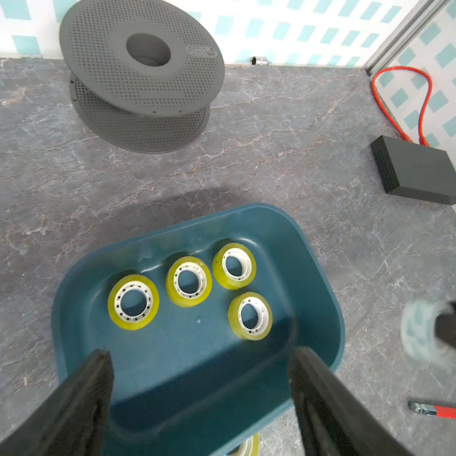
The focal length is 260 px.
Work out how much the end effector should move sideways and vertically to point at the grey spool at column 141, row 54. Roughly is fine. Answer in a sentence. In the plane at right angles to the fingers, the tool must move to align with the grey spool at column 141, row 54 by 72 millimeters left and 119 millimeters up.
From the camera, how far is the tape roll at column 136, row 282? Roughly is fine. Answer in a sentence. As far as I can tell, the tape roll at column 136, row 282 is 256 millimeters from the camera.
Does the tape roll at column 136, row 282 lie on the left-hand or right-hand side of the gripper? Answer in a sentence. In the photo, the tape roll at column 136, row 282 is found to the left of the gripper.
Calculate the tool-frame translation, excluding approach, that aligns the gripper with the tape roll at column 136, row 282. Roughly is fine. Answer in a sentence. In the tool frame, pointing the fingers straight at the tape roll at column 136, row 282 calls for a shift of 60 millimeters left and 79 millimeters down.
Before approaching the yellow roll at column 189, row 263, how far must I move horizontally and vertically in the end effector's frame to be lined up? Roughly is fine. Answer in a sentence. The in-plane displacement from the gripper axis to the yellow roll at column 189, row 263 amounts to 7 millimeters left and 76 millimeters down.
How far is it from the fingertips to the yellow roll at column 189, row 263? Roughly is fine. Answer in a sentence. The gap from the gripper tips to the yellow roll at column 189, row 263 is around 182 millimeters.
